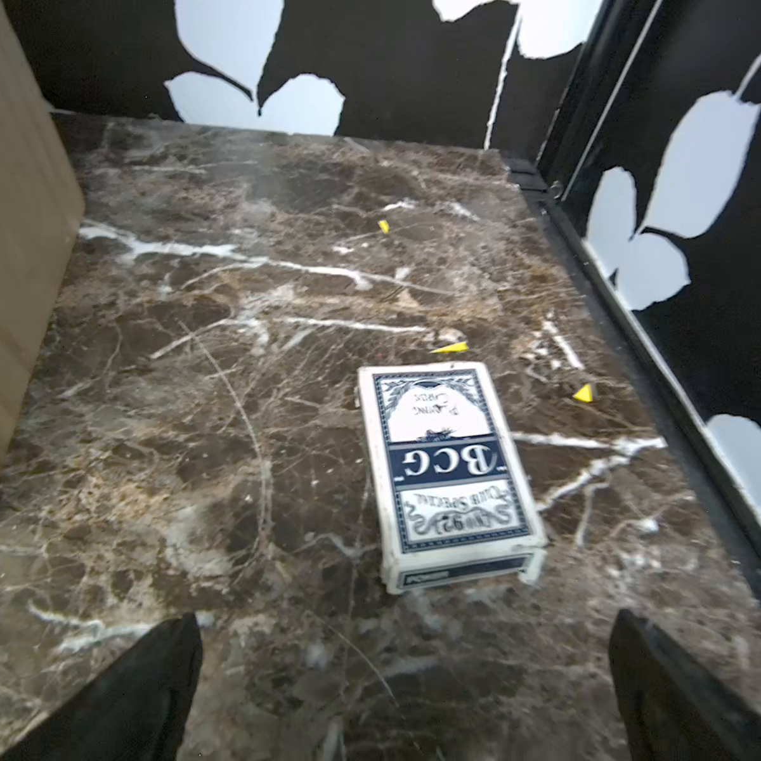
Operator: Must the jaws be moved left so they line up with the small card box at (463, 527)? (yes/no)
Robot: No
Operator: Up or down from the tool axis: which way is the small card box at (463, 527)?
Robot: Down
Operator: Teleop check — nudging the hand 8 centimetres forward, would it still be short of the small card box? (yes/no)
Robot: No
